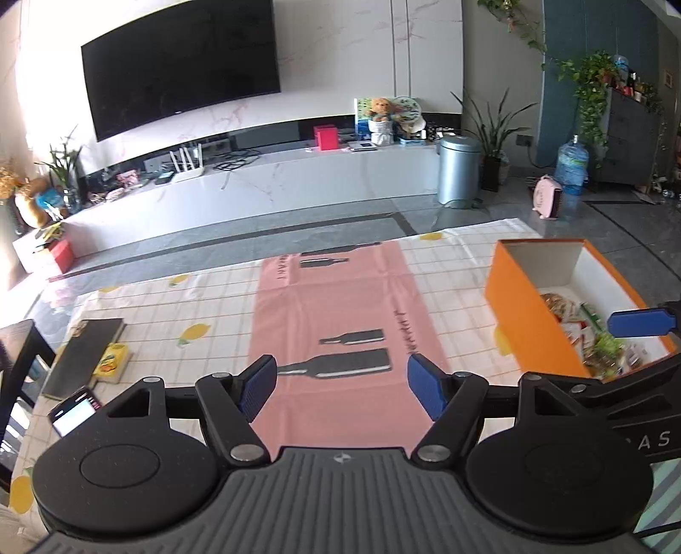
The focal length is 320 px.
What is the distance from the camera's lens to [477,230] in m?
0.733

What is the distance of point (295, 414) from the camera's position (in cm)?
39.2

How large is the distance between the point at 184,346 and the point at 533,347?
551mm

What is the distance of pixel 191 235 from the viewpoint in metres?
1.727

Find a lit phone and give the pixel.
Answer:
(74,411)

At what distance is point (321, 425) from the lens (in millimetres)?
378

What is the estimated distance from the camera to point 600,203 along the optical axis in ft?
6.256

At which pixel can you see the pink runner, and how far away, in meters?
(336, 307), 0.550 meters

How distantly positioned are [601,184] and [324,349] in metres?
3.030

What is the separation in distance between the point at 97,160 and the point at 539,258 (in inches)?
96.35

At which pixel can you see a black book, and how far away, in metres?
(85, 353), 0.456 metres

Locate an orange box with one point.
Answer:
[523,323]

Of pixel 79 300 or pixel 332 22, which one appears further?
pixel 332 22

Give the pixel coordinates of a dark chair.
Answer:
(16,349)

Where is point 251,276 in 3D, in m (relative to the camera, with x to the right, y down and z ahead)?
(-0.186, -0.018, 0.638)

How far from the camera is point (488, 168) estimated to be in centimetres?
193.8

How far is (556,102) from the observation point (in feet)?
6.039

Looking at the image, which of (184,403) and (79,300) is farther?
(79,300)

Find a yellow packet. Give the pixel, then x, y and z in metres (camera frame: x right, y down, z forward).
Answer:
[111,360], at (-0.403, 0.132, 0.438)

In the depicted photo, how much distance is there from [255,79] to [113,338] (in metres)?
1.604

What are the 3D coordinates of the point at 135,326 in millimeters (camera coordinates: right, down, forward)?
(-411, 82, 536)

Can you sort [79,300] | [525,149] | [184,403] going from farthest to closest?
[525,149] > [79,300] > [184,403]

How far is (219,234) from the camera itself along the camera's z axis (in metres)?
1.705
